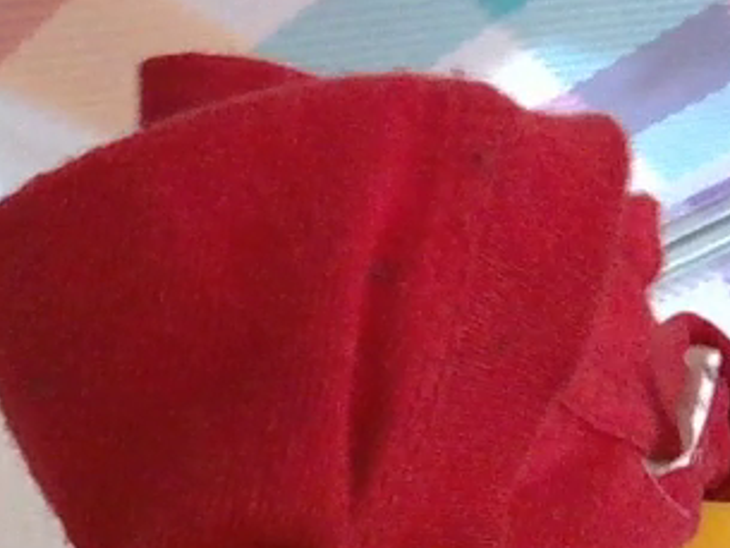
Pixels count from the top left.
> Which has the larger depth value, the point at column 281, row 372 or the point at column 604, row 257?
I'd go with the point at column 604, row 257.
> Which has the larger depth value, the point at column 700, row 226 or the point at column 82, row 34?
I'd go with the point at column 700, row 226.
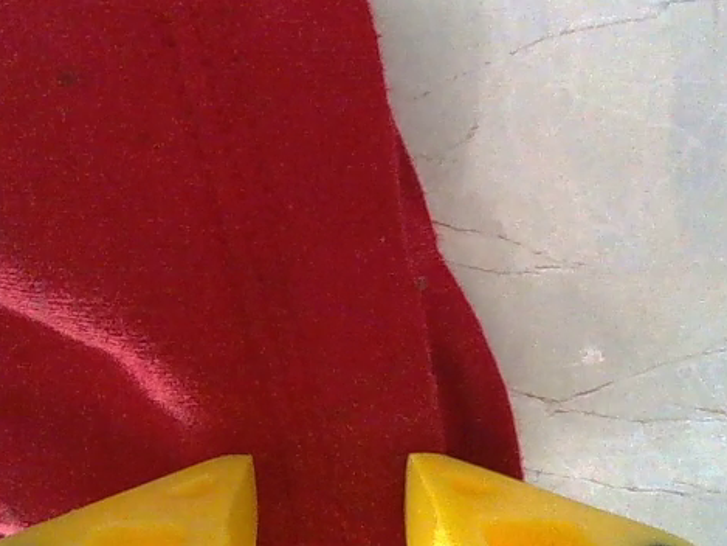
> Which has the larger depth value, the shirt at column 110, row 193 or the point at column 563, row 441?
I'd go with the point at column 563, row 441.
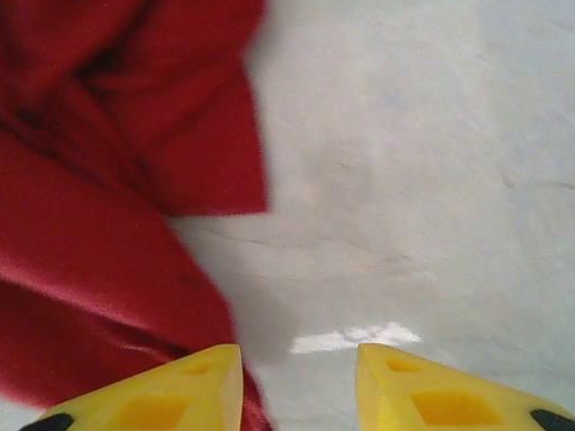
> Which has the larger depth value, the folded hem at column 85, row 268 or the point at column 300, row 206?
I'd go with the point at column 300, row 206.
